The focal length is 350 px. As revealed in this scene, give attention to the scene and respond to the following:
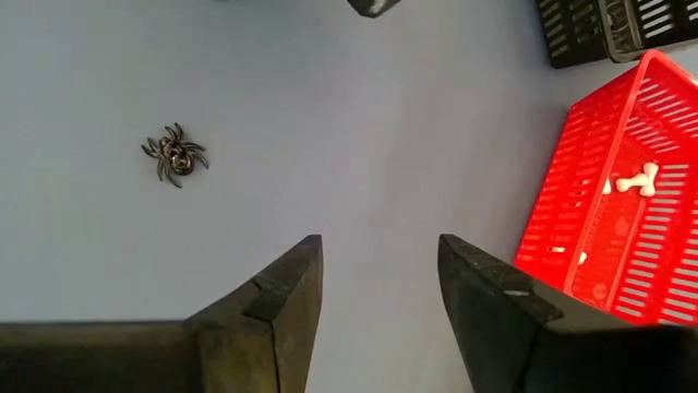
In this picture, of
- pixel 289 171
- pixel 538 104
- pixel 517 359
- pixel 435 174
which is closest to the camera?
pixel 517 359

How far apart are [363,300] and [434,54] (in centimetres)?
16.2

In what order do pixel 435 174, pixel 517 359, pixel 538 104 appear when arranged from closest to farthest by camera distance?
pixel 517 359 → pixel 435 174 → pixel 538 104

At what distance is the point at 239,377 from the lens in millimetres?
44

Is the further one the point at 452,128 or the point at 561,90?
the point at 561,90

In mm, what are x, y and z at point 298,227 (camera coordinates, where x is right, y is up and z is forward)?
(-29, -18, 204)

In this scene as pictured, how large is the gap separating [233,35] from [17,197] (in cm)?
13.6

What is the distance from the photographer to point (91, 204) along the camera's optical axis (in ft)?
0.587

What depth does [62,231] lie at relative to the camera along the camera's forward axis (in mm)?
175

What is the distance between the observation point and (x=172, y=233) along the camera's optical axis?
7.39 inches

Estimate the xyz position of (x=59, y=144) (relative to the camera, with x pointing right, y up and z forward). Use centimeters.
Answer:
(-14.6, 2.6, 17.7)

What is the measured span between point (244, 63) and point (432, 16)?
0.410 ft

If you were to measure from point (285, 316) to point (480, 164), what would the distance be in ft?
0.661

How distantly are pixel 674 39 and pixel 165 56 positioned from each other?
33.5 centimetres

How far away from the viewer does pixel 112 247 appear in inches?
7.10

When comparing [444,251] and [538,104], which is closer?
[444,251]

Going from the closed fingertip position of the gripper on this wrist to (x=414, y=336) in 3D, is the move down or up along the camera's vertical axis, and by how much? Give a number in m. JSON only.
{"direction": "down", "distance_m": 0.068}

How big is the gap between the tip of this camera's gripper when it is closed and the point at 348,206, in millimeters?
103

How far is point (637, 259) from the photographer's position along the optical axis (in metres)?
0.252

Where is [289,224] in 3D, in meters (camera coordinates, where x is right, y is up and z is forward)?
(-0.034, -0.016, 0.202)

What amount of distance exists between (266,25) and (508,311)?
19.8 cm

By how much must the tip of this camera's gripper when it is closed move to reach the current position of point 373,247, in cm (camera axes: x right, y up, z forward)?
(0.5, -1.2, 10.4)

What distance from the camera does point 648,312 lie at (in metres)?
0.233

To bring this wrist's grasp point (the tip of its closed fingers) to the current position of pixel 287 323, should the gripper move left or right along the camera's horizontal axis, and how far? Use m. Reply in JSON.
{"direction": "left", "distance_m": 0.022}

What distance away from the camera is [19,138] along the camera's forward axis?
0.566ft

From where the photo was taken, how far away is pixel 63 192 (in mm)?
176

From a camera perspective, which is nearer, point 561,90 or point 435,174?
point 435,174
